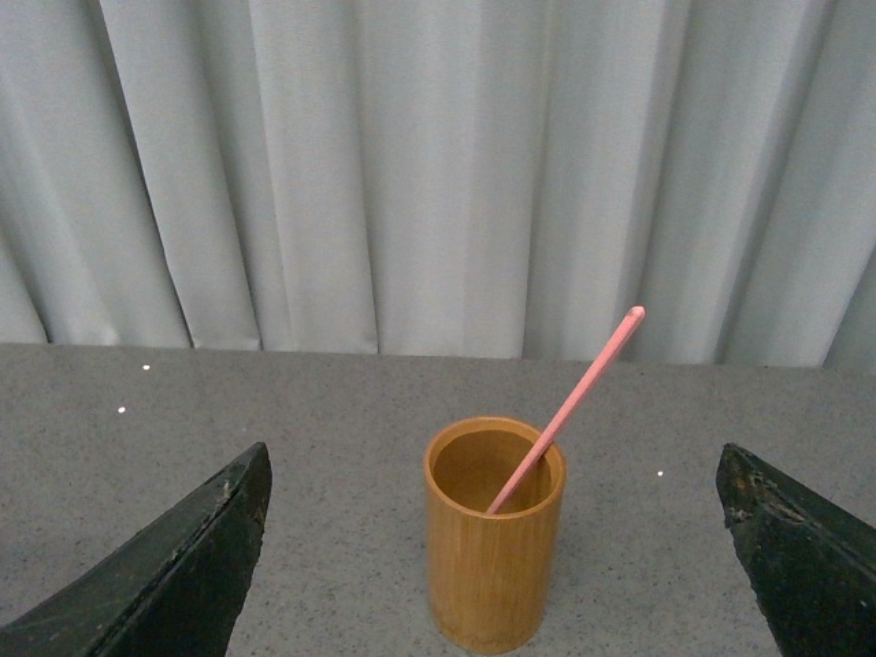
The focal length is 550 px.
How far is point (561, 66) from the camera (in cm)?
50.1
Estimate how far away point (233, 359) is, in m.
0.622
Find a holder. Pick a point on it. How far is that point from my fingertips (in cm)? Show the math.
Where the fingertips would meet: pixel (481, 457), depth ~ 10.0 cm
Holder: pixel (492, 546), depth ~ 28.7 cm
Ahead = object depth - fingertip depth = 28.7 - 10.0 = 18.7 cm
Right of the fingertips ~ 2.0 cm
Down from the fingertips ~ 8.9 cm
Total distance = sqrt(ahead**2 + right**2 + down**2) = sqrt(18.7**2 + 2.0**2 + 8.9**2) = 20.8 cm
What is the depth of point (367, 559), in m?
0.400
